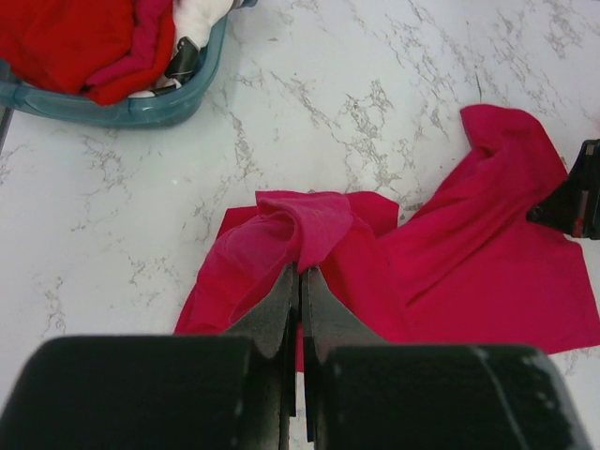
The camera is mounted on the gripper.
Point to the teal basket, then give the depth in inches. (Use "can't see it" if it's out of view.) (122,111), 13.5 in
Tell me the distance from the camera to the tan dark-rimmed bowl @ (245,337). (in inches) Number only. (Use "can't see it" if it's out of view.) can't see it
